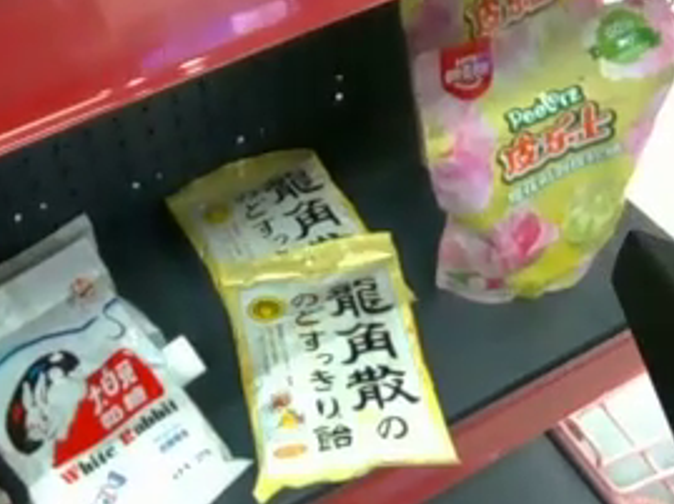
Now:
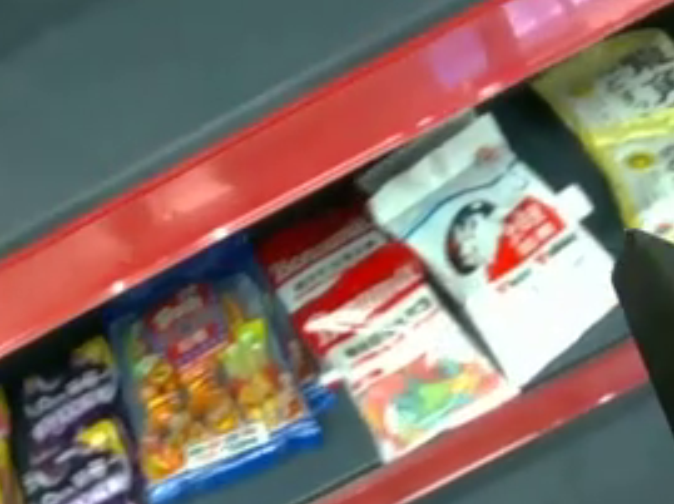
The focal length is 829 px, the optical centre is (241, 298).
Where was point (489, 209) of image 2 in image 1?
[72, 364]
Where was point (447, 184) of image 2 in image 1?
[27, 326]
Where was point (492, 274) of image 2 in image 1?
[61, 454]
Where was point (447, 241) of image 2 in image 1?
[11, 405]
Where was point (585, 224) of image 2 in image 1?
[189, 390]
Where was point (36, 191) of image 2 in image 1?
out of view
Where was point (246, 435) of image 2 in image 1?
out of view
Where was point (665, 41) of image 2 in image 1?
[315, 165]
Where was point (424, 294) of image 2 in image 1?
out of view
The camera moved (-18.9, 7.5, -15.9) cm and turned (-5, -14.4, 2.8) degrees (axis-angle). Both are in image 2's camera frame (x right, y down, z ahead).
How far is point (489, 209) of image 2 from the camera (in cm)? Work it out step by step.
In image 1: (72, 364)
Lens distortion: small
With the camera's turn undone = (72, 364) rotated by (5, 14.4, -2.8) degrees = (285, 294)
Parallax in x = 285 - 489 = -204 px
Pixels from centre = 285 - 241 = 44 px
Depth = (focal length * move right - pixels from centre * move ahead) / parallax = (829 * (-18.9) - 44 * (-15.9)) / (-204) = (-15668.1 - (-699.6)) / (-204) = -14968.5 / (-204) = 73.4 cm
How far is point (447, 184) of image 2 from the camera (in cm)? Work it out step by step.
In image 1: (27, 326)
Lens distortion: small
With the camera's turn undone = (27, 326) rotated by (5, 14.4, -2.8) degrees = (240, 259)
Parallax in x = 240 - 447 = -207 px
Pixels from centre = 240 - 241 = -1 px
Depth = (focal length * move right - pixels from centre * move ahead) / parallax = (829 * (-18.9) - (-1) * (-15.9)) / (-207) = (-15668.1 - 15.9) / (-207) = -15684 / (-207) = 75.8 cm
